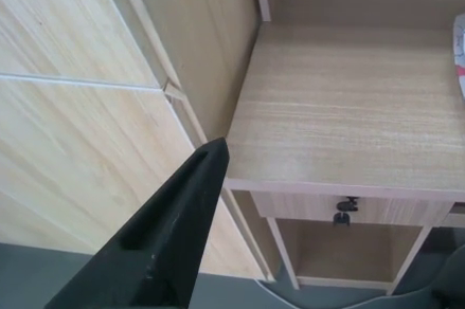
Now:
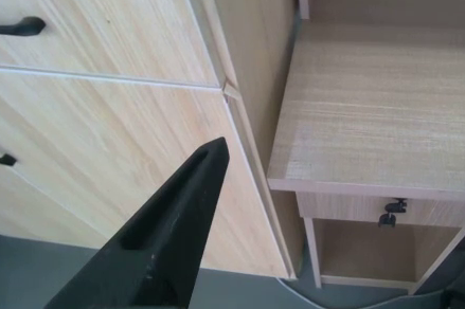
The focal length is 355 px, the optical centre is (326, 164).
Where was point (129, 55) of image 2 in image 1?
[68, 57]
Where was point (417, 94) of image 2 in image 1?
[372, 94]
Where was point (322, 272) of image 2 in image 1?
[298, 273]
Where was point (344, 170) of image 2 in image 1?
[293, 169]
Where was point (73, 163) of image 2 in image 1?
[34, 165]
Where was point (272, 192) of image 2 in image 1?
[233, 192]
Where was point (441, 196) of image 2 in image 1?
[388, 194]
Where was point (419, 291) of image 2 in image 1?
[397, 291]
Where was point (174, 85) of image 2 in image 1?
[116, 86]
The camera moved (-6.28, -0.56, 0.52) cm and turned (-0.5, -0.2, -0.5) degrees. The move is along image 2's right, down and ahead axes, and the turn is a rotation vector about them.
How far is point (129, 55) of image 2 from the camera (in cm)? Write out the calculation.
Match in image 1: (68, 57)
Lens distortion: small
With the camera's turn undone = (68, 57) rotated by (0.5, 0.2, 0.5) degrees = (70, 52)
Parallax in x = 70 - 129 = -59 px
Pixels from centre = 70 - 326 = -256 px
Depth = (focal length * move right - pixels from centre * move ahead) / parallax = (355 * (-6.28) - (-256) * 0.52) / (-59) = (-2229.4 - (-133.12)) / (-59) = -2096.28 / (-59) = 35.5 cm
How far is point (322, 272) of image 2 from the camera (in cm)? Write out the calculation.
Match in image 1: (298, 273)
Lens distortion: small
With the camera's turn undone = (298, 273) rotated by (0.5, 0.2, 0.5) degrees = (298, 269)
Parallax in x = 298 - 322 = -24 px
Pixels from centre = 298 - 326 = -28 px
Depth = (focal length * move right - pixels from centre * move ahead) / parallax = (355 * (-6.28) - (-28) * 0.52) / (-24) = (-2229.4 - (-14.56)) / (-24) = -2214.84 / (-24) = 92.3 cm
